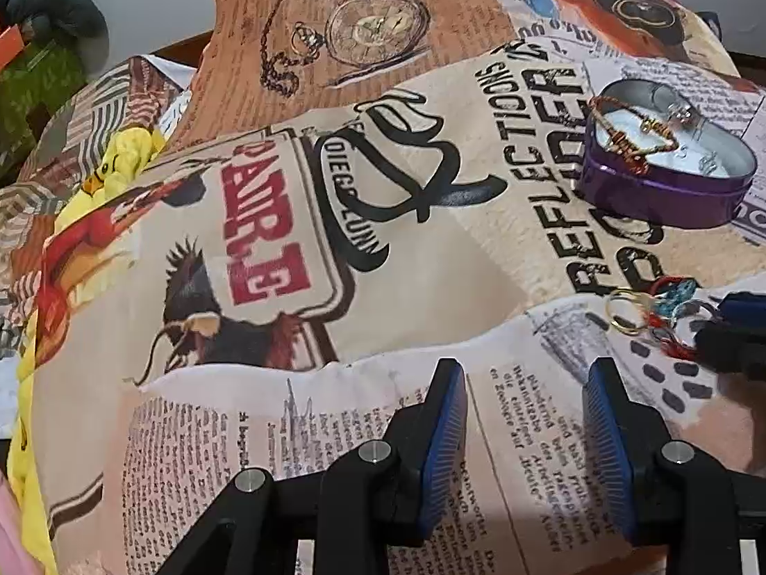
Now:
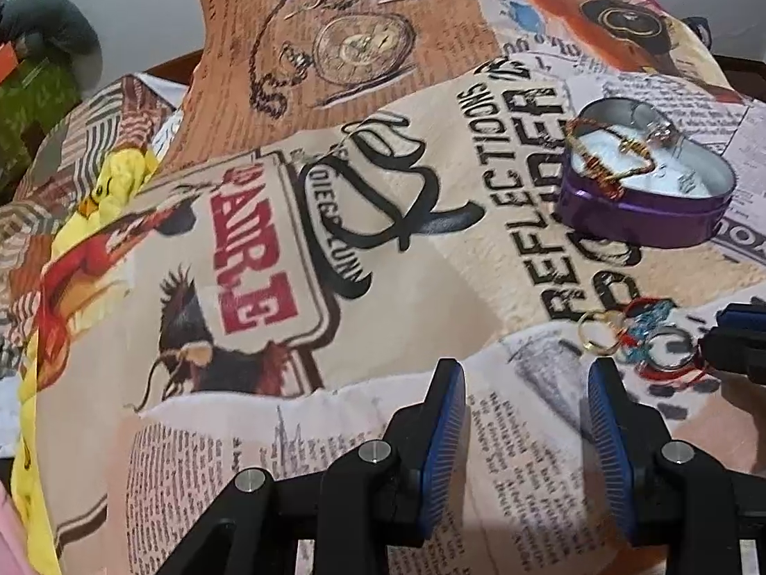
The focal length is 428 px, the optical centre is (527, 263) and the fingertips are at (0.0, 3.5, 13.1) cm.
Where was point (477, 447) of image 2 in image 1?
[501, 422]
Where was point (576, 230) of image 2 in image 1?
[598, 207]
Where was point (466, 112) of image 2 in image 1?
[485, 89]
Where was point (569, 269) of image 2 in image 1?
[593, 244]
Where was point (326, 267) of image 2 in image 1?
[340, 239]
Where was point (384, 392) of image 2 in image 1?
[401, 366]
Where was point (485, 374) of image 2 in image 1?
[509, 347]
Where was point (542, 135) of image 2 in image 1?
[562, 114]
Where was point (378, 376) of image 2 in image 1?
[394, 349]
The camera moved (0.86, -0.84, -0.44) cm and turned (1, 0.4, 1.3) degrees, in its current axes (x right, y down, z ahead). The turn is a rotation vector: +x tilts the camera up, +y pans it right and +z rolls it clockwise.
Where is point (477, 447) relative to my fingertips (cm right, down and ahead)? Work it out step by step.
In image 1: (501, 422)
Lens distortion: small
With the camera's turn undone = (501, 422) rotated by (-1, -0.4, -1.3) degrees = (502, 431)
Disparity in x = 502 - 477 = 25 px
Pixels from centre = 502 - 527 = -25 px
Depth = (focal length * move right - pixels from centre * move ahead) / disparity = (428 * 0.86 - (-25) * (-0.44)) / 25 = (368.08 - 11) / 25 = 357.08 / 25 = 14.3 cm
Right of the camera ≈ -1.8 cm
Down from the camera ≈ 6.6 cm
Offset = (right, down, depth) - fingertips = (-1.8, 6.6, 14.3) - (0.0, 3.5, 13.1) = (-1.8, 3.1, 1.2) cm
If I closed now, would that point be between the fingertips? no
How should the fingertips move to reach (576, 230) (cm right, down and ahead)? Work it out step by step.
In image 1: (598, 207)
Lens distortion: small
With the camera's turn undone = (598, 207) rotated by (-1, -0.4, -1.3) degrees = (594, 213)
Disparity in x = 594 - 576 = 18 px
Pixels from centre = 594 - 527 = 67 px
Depth = (focal length * move right - pixels from centre * move ahead) / disparity = (428 * 0.86 - 67 * (-0.44)) / 18 = (368.08 - (-29.48)) / 18 = 397.56 / 18 = 22.1 cm
Right of the camera = (x - centre x) * depth / focal length = (576 - 527) * 22.1 / 428 = 2.5 cm
Down from the camera = (y - centre y) * depth / focal length = (230 - 263) * 22.1 / 428 = -1.7 cm
Offset = (right, down, depth) - fingertips = (2.5, -1.7, 22.1) - (0.0, 3.5, 13.1) = (2.5, -5.2, 9.0) cm
If I closed now, would that point be between the fingertips? no
